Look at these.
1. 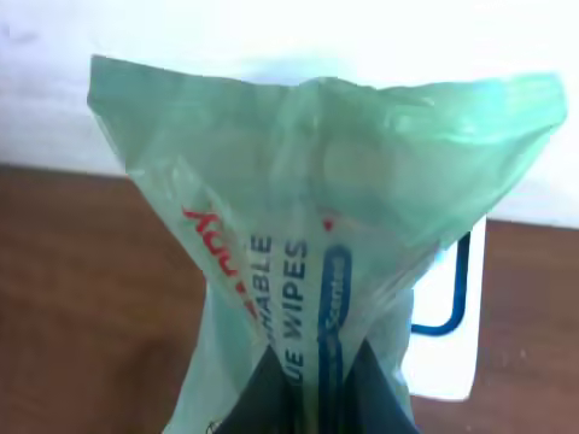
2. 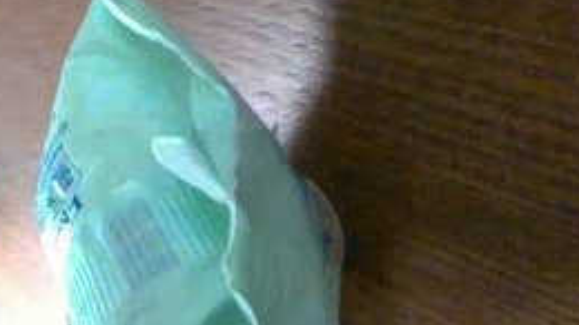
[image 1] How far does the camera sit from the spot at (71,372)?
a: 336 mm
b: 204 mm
a

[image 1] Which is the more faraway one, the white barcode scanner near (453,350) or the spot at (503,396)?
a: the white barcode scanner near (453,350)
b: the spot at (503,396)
b

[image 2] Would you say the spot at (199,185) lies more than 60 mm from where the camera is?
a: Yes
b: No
a

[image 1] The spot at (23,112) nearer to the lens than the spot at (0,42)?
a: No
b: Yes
a

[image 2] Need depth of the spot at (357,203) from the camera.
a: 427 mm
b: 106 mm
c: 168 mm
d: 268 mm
b

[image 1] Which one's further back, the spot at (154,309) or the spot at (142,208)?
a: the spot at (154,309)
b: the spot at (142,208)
b

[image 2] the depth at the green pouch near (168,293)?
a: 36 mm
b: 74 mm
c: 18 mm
b

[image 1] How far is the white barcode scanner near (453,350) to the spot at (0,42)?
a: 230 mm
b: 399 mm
b

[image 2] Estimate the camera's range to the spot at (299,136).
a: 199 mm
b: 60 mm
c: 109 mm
c

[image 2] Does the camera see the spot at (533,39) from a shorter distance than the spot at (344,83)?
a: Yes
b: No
a

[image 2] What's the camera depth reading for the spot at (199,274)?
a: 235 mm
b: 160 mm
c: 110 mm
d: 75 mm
d

